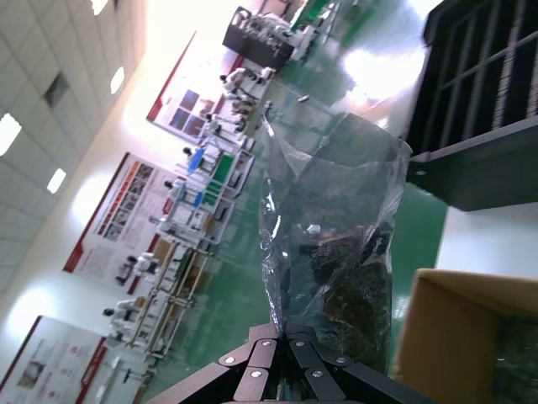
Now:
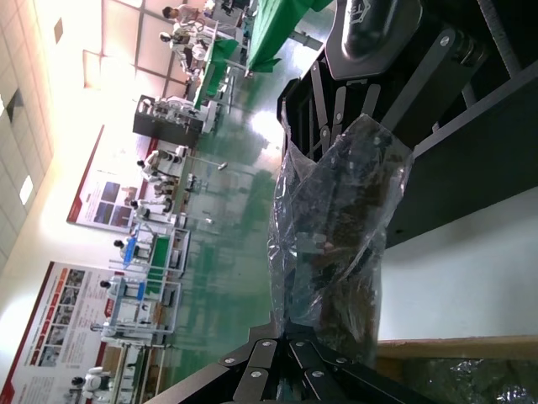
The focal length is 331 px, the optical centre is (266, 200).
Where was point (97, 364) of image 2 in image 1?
[149, 250]
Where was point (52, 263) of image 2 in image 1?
[128, 153]
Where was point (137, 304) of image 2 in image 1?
[192, 210]
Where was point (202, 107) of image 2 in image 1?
[297, 31]
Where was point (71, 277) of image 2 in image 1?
[140, 170]
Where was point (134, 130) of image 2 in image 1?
[224, 43]
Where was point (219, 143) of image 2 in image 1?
[305, 74]
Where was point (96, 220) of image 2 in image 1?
[171, 124]
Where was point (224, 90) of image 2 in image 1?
[325, 17]
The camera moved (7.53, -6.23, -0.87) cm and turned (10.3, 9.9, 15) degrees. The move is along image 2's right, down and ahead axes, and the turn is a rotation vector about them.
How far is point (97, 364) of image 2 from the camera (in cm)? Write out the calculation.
In image 1: (149, 250)
Lens distortion: small
With the camera's turn undone = (149, 250) rotated by (-10.3, -9.9, -15) degrees = (100, 361)
Disparity in x = 100 − 97 = 3 px, too small to triangulate
Depth by eye ≈ 618.0 cm
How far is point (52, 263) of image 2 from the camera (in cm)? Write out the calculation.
In image 1: (128, 153)
Lens distortion: small
With the camera's turn undone = (128, 153) rotated by (-10.3, -9.9, -15) degrees = (55, 259)
Disparity in y = 259 − 263 = -4 px, too small to triangulate
Depth by eye ≈ 646.9 cm
